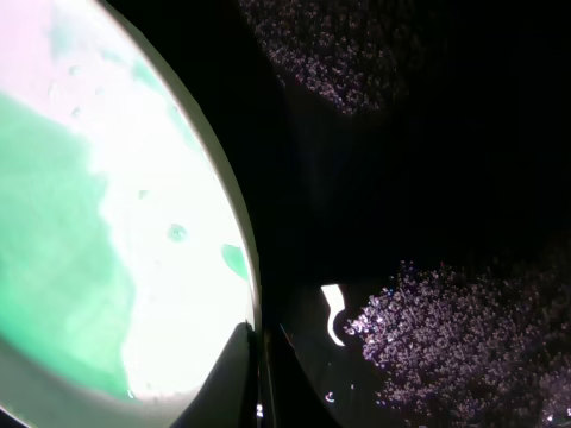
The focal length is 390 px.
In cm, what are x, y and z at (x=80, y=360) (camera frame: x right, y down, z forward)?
(-8.2, 5.9, 14.7)

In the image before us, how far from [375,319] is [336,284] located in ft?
0.045

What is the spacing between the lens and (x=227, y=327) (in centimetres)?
11.1

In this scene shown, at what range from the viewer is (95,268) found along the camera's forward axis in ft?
0.402

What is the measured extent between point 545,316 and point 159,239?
0.314 feet

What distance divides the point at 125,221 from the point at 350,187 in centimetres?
6.5

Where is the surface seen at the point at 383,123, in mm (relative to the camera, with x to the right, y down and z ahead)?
(21, -19, 84)

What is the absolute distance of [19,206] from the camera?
0.123m

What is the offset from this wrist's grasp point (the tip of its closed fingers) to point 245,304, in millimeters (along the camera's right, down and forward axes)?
(-3, -10, 8)

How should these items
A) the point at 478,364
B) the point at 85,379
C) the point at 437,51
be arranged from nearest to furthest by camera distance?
the point at 437,51
the point at 478,364
the point at 85,379

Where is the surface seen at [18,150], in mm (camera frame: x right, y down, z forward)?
(-83, -20, 113)

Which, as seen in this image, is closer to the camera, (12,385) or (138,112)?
(138,112)

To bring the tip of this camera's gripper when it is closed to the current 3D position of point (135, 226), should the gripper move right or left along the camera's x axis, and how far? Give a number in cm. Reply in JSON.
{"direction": "left", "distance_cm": 3.6}

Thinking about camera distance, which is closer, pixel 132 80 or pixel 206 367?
pixel 132 80

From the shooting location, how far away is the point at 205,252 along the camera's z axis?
4.08 inches

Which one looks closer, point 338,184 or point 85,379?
point 338,184

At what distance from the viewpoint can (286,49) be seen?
0.085 metres

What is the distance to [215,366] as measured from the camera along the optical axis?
70 mm

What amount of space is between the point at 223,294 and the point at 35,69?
0.080m

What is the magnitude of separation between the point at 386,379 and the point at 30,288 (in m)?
0.131

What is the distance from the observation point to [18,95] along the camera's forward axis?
4.13 inches

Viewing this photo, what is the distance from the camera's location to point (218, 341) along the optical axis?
0.115 m

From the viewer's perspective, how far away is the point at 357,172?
0.295 feet

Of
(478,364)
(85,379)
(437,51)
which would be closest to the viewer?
(437,51)

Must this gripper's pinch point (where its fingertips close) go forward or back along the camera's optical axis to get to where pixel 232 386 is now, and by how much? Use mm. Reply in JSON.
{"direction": "back", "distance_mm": 32}

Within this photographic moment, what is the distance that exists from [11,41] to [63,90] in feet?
0.065

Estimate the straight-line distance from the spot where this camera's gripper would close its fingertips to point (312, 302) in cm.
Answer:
2.0
